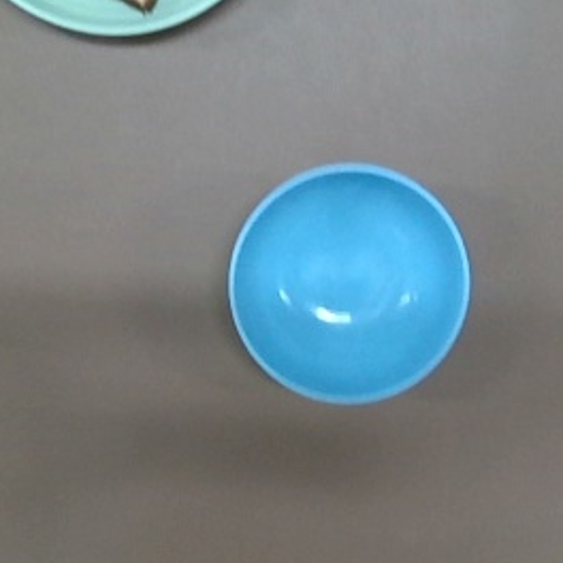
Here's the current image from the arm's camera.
Operator: Could you tell me whether the blue bowl seen at 348,278 would fit into a gap 9 inches wide?
Robot: yes
